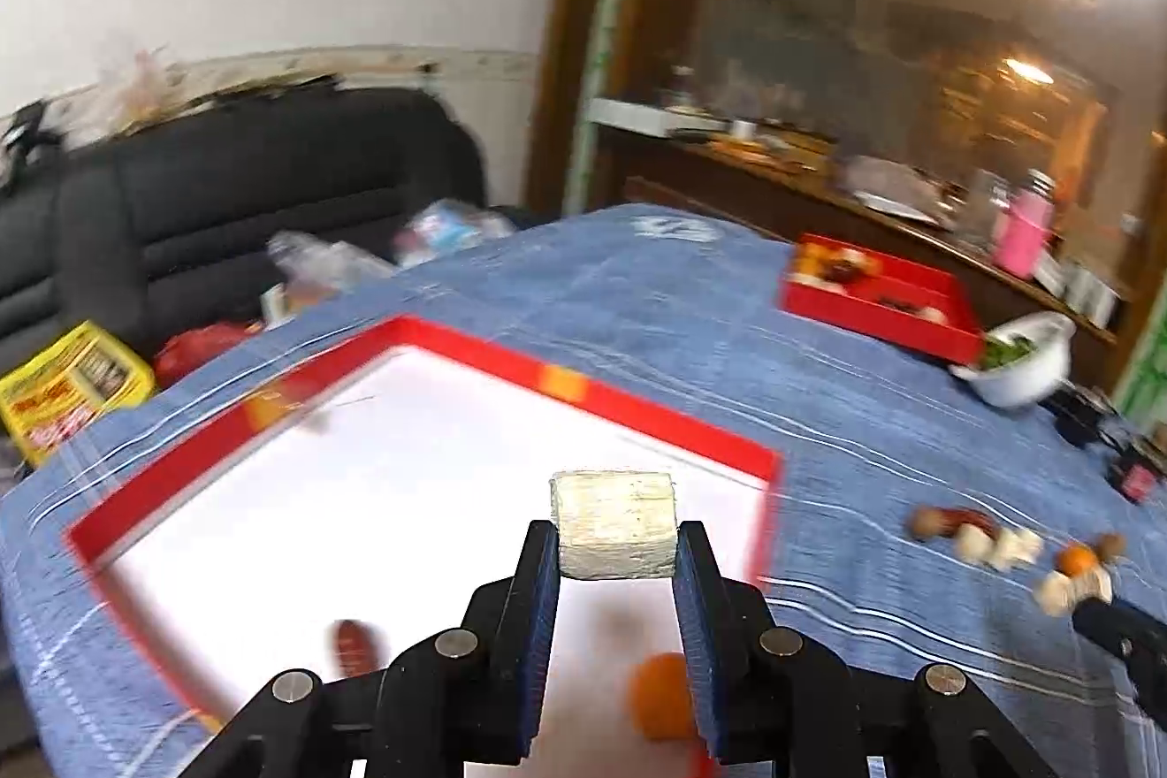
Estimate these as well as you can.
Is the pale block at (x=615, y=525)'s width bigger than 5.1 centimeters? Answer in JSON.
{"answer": false}
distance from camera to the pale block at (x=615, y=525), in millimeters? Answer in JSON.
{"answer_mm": 115}
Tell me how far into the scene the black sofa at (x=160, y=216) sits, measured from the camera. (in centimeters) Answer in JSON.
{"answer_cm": 74.1}
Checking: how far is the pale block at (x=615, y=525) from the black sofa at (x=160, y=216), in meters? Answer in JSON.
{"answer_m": 1.126}
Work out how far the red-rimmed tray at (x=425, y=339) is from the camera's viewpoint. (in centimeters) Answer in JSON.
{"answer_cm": 35.1}
